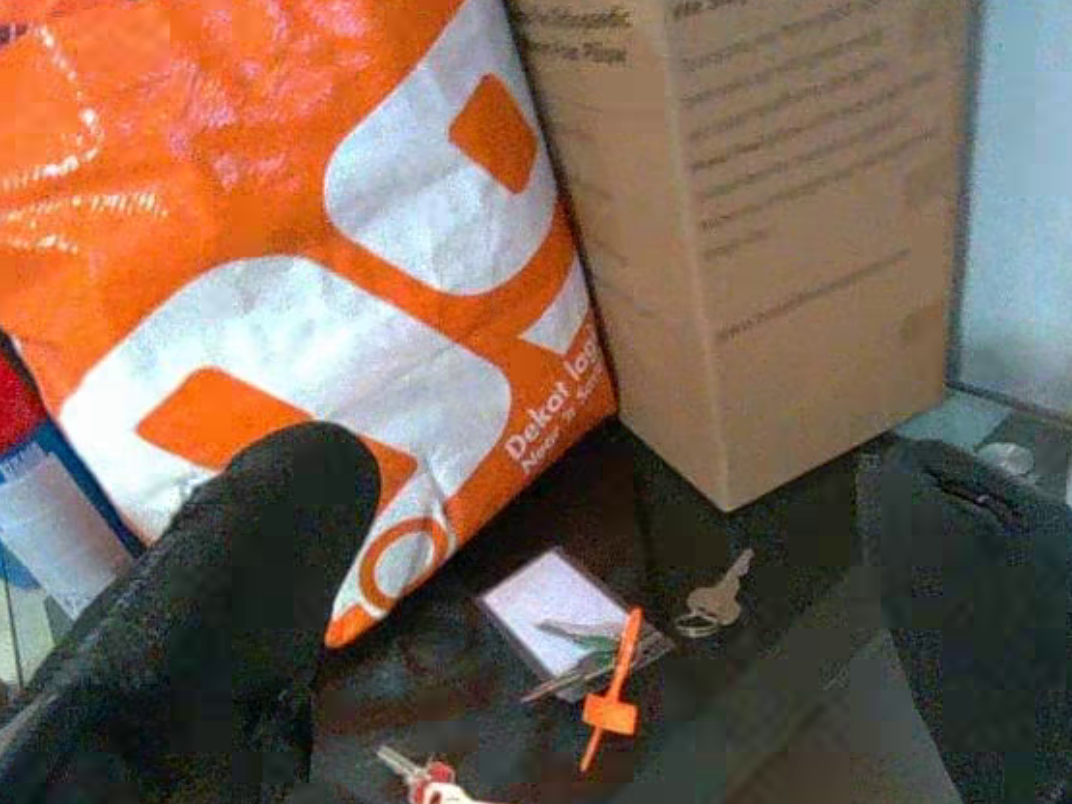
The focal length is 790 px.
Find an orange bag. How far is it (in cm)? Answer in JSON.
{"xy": [292, 277], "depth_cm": 36.8}
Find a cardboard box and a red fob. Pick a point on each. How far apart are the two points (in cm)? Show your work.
Cardboard box: at (754, 180), depth ≈ 37.5 cm
Red fob: at (441, 772), depth ≈ 38.4 cm
Difference across the image ≈ 32.1 cm
Depth difference = 38.4 - 37.5 = 0.9 cm
Total distance = √(difference across the image² + depth difference²) = √(32.1² + 0.9²) = 32.1 cm
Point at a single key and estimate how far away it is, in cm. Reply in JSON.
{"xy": [713, 603], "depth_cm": 42.3}
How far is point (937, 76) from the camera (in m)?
0.387
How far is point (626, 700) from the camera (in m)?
0.391
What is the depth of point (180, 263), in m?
0.344
